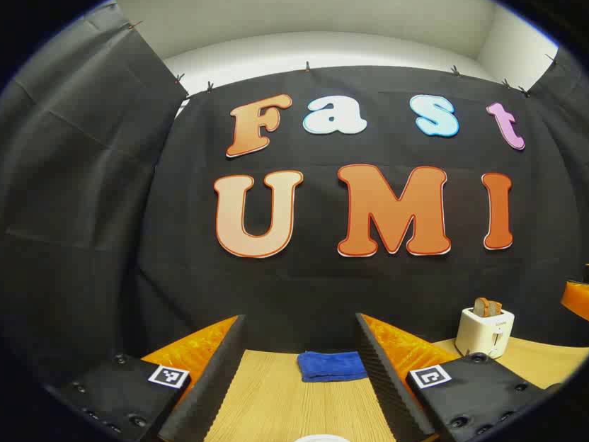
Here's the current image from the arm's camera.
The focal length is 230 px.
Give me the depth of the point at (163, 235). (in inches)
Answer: About 31 inches.
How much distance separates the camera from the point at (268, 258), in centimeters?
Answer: The camera is 77 centimeters from the point at (268, 258).
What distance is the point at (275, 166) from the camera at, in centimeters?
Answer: About 86 centimeters.
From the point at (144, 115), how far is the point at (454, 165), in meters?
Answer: It's about 1.32 meters.
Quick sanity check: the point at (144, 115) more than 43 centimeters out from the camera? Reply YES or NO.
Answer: YES.
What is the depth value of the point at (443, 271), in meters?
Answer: 0.65 meters, roughly.
